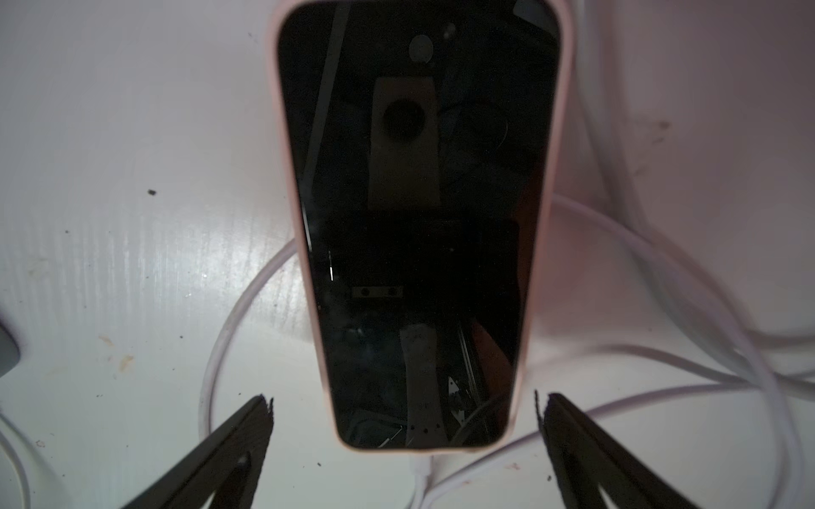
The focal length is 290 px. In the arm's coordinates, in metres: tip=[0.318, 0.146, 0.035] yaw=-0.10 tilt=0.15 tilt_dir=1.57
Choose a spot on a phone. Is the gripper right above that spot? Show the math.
Phone: at (437, 73)
Where the gripper would land: (404, 385)
Error right in the picture ≈ 0.007 m
Error up in the picture ≈ 0.096 m
Picture right, in the arm's axes = (cos(yaw), sin(yaw)) = (cos(-0.10), sin(-0.10)) = (0.995, -0.100)
Picture up, in the arm's axes = (-sin(yaw), cos(yaw)) = (0.100, 0.995)
Move = error right · picture right + error up · picture up = 0.007 · (0.995, -0.100) + 0.096 · (0.100, 0.995) = (0.017, 0.095) m
Target = tip + move = (0.318, 0.146) + (0.017, 0.095) = (0.335, 0.241) m
Distance to move = √(0.017² + 0.095²) = 0.097 m
Lined up (within 0.02 m)? 0.097 ≥ 0.02, so no
